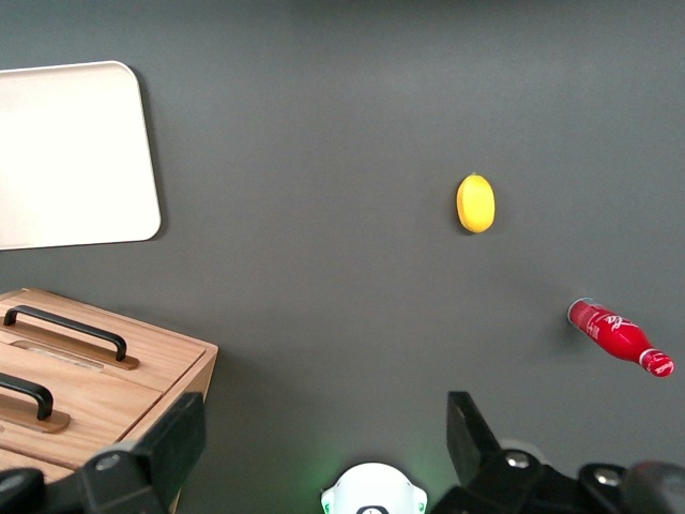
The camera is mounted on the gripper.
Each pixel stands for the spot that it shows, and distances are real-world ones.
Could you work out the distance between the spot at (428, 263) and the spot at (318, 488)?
17.8 inches
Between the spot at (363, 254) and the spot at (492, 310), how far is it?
8.9 inches
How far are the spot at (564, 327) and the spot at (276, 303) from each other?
18.4 inches
